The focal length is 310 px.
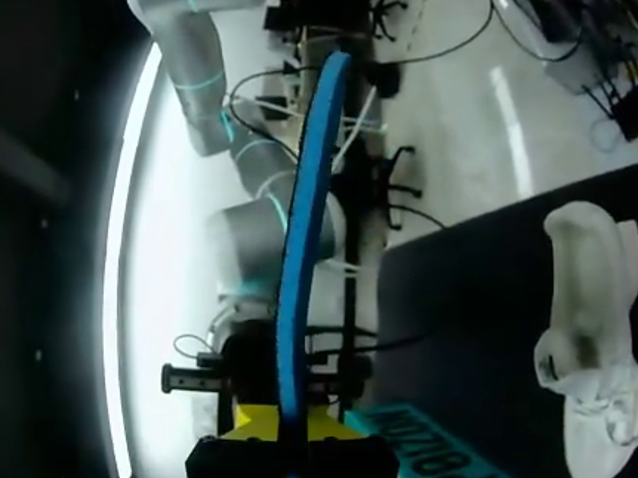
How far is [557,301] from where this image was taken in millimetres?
233

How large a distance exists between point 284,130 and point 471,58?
2.198 m

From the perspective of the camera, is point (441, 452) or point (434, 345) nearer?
point (441, 452)

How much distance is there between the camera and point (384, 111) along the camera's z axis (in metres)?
2.774

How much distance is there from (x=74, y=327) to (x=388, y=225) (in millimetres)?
3106

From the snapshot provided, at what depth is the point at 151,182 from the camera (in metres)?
3.047

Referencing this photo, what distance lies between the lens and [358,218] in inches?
130.40

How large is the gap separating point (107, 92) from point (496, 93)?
12.360ft

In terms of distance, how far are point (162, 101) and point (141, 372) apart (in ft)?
10.387

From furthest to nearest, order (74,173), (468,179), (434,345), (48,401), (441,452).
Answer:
(74,173) → (48,401) → (468,179) → (434,345) → (441,452)

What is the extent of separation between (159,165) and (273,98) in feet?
4.763

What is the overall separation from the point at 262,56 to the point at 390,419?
4204mm

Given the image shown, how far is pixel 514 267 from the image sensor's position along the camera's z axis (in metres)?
0.398

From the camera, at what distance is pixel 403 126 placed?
2.391 metres

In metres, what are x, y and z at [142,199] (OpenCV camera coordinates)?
(-1.880, -0.498, 2.995)

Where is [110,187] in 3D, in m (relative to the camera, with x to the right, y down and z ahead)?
(-2.024, -0.598, 2.572)

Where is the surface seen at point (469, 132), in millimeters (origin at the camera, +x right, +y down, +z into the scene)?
(864, -639, 1583)

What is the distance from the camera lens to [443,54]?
1.685 meters

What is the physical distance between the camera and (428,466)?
0.356m

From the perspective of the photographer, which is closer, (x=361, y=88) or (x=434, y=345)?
(x=434, y=345)

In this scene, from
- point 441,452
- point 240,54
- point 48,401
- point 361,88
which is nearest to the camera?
point 441,452

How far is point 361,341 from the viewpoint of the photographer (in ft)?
9.758
